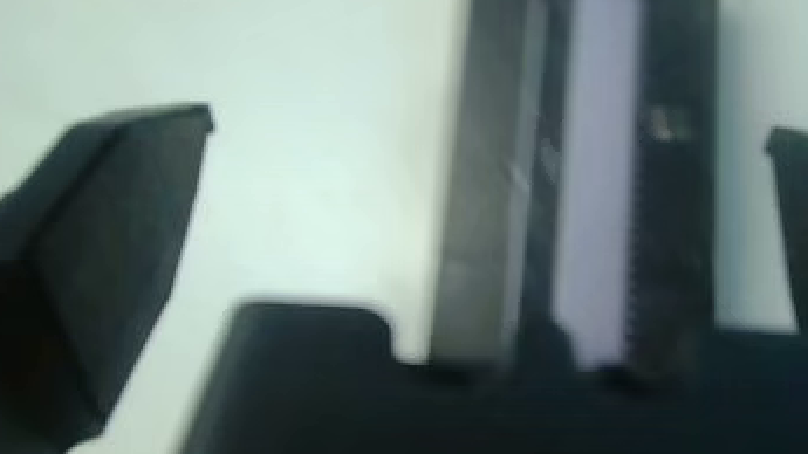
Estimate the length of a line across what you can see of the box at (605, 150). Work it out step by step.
Actual size ~ 5.4 cm
Edge pixels: (455, 148), (713, 152)
Size in pixels = sqrt((713 - 455)**2 + (152 - 148)**2) = 258 px
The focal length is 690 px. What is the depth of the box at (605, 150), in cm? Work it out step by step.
Depth = focal length * actual size / size in pixels = 690 * 5.4 / 258 = 14.4 cm
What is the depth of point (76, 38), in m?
0.205
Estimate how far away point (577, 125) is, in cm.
14.9
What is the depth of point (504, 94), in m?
0.154
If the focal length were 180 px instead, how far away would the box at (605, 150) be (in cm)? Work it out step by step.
Depth = focal length * actual size / size in pixels = 180 * 5.4 / 258 = 3.8 cm
